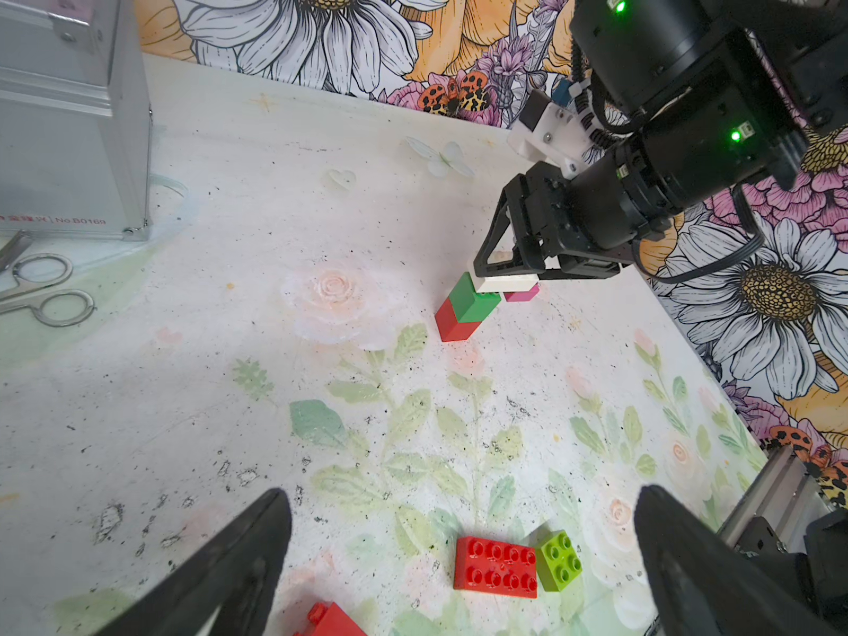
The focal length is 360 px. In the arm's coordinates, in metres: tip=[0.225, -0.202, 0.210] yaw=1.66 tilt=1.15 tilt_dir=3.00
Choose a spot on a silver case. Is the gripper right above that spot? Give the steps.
Silver case: at (60, 102)
Going straight down, the gripper lands at: (333, 557)
Gap right in the image ≈ -0.212 m
Gap up in the image ≈ 0.197 m
Image right, in the arm's axes = (cos(yaw), sin(yaw)) = (cos(1.66), sin(1.66)) = (-0.089, 0.996)
Image up, in the arm's axes = (-sin(yaw), cos(yaw)) = (-0.996, -0.089)
Move = gap right · image right + gap up · image up = -0.212 · (-0.089, 0.996) + 0.197 · (-0.996, -0.089) = (-0.177, -0.229) m
New position = tip + move = (0.225, -0.202) + (-0.177, -0.229) = (0.048, -0.431) m
Distance to move = √((-0.177)² + (-0.229)²) = 0.289 m
Lined up (within 0.02 m)? 0.289 ≥ 0.02, so no
